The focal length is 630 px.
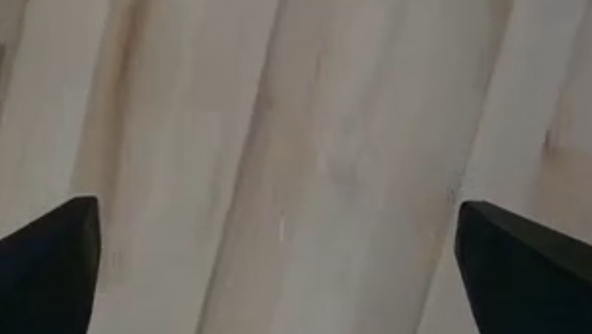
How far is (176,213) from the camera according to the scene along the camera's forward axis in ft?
1.22

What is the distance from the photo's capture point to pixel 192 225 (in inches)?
14.73

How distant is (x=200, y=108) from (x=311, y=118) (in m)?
0.07

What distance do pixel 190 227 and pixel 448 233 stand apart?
0.16 metres

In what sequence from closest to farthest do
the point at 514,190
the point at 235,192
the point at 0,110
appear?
1. the point at 0,110
2. the point at 235,192
3. the point at 514,190

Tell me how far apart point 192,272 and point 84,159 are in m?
0.09

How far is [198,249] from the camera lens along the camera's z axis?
1.240 ft

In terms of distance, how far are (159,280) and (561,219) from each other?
0.26 meters

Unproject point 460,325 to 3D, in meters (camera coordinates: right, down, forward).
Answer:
(0.104, 0.101, 0.425)

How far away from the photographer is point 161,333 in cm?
38.3

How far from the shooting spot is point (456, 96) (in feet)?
1.29

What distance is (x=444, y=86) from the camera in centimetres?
39.0

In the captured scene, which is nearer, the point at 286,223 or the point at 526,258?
the point at 526,258

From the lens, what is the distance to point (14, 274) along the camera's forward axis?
7.0 centimetres

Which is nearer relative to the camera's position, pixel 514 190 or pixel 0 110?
pixel 0 110

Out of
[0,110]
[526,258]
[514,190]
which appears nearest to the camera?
[526,258]

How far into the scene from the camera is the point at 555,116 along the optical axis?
1.345ft

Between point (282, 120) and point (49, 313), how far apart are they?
0.30 metres

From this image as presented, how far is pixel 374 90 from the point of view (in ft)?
1.25

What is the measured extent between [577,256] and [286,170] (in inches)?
11.61

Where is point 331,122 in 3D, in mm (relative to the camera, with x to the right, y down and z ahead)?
(20, -27, 380)

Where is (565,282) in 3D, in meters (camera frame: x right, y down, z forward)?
(0.034, 0.015, 0.085)

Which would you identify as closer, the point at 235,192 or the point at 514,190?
the point at 235,192
